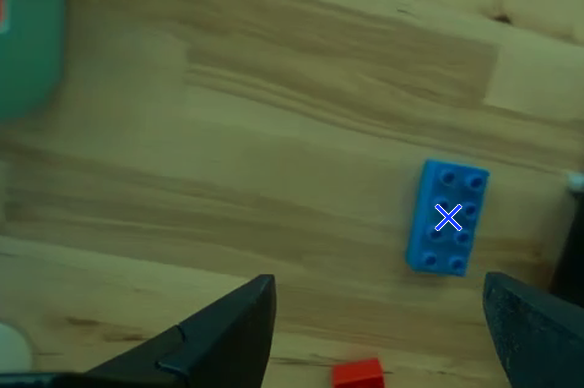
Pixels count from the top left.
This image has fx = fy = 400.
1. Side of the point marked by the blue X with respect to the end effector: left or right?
right
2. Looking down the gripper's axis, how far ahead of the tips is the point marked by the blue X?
about 0.120 metres
